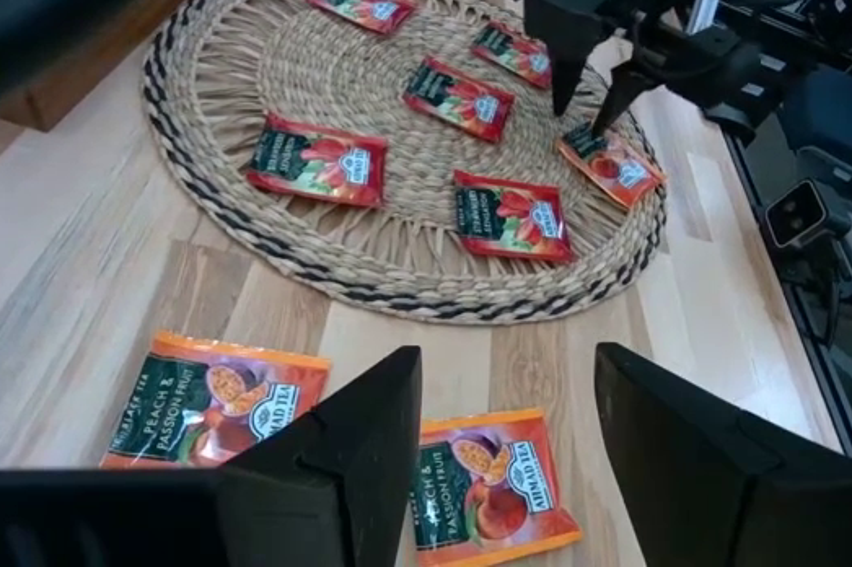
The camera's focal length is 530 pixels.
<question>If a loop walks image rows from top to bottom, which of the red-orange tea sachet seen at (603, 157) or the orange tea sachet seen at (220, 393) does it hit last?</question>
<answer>the orange tea sachet</answer>
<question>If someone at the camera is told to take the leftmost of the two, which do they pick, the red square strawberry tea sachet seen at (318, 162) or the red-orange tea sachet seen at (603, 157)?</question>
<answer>the red square strawberry tea sachet</answer>
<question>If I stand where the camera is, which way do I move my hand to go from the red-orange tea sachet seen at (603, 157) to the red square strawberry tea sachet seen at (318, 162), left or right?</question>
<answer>left</answer>
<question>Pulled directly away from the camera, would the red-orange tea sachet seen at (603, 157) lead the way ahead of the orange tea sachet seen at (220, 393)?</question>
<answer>yes</answer>
